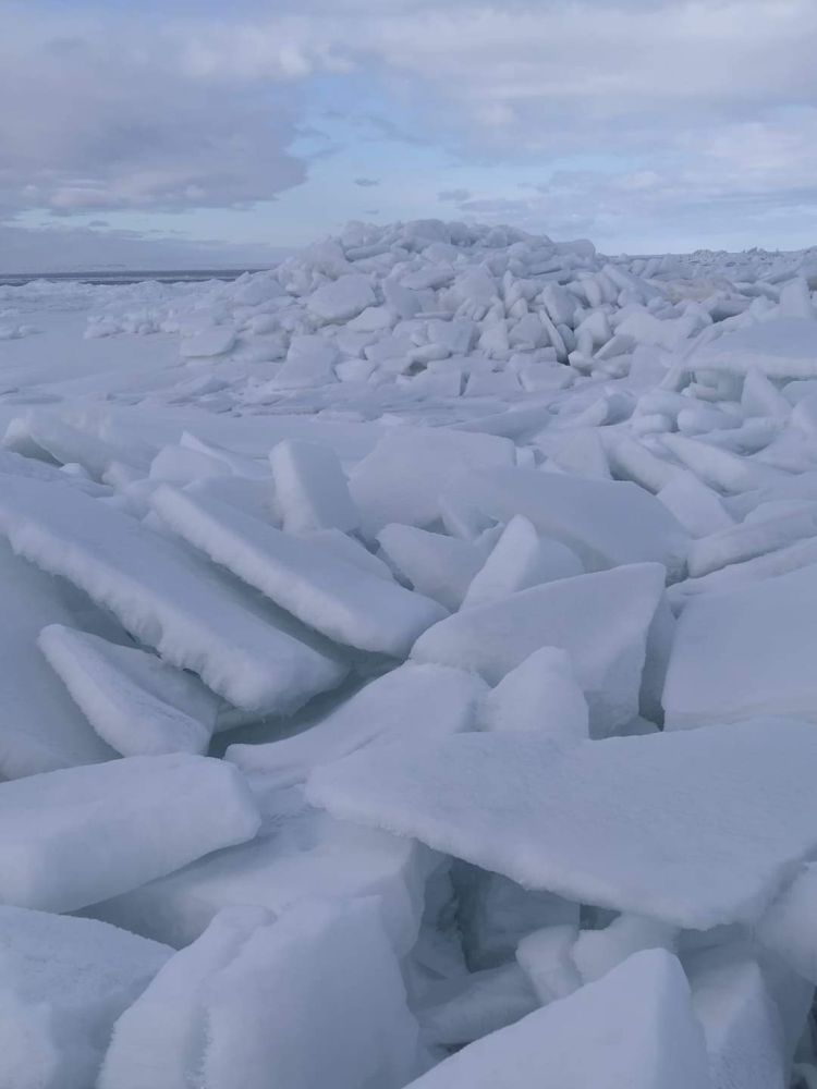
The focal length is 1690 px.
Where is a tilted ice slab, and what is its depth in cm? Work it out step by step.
Location: (283, 877)
Edge pixels: (84, 913), (437, 857)
Apparent span = √((437 - 84)² + (913 - 857)²) = 357 px
Actual span ≈ 87.2 cm
Distance = focal length · actual span / apparent span = 1690 · 87.2 / 357 = 412.8 cm
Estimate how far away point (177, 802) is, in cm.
418.4
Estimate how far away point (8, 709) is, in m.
4.835
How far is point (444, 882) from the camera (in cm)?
436.0
